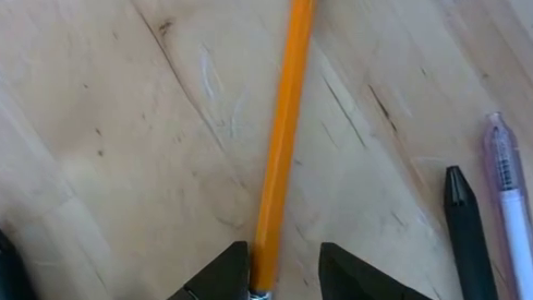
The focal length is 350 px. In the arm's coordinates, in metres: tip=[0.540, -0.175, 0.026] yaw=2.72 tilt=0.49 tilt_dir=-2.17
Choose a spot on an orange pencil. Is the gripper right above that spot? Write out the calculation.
Orange pencil: pixel (279, 171)
Going straight down, the gripper lands at: (284, 257)
Offset right in the image: about -0.003 m
Offset up in the image: about 0.026 m
Image right, in the arm's axes = (cos(yaw), sin(yaw)) = (cos(2.72), sin(2.72)) = (-0.912, 0.409)
Image up, in the arm's axes = (-sin(yaw), cos(yaw)) = (-0.409, -0.912)
Move = offset right * image right + offset up * image up = -0.003 * (-0.912, 0.409) + 0.026 * (-0.409, -0.912) = (-0.008, -0.025) m
New position = tip + move = (0.540, -0.175) + (-0.008, -0.025) = (0.532, -0.200) m
Length of the move = sqrt((-0.008)^2 + (-0.025)^2) = 0.026 m
Lined up (within 0.02 m)? 0.026 >= 0.02, so no
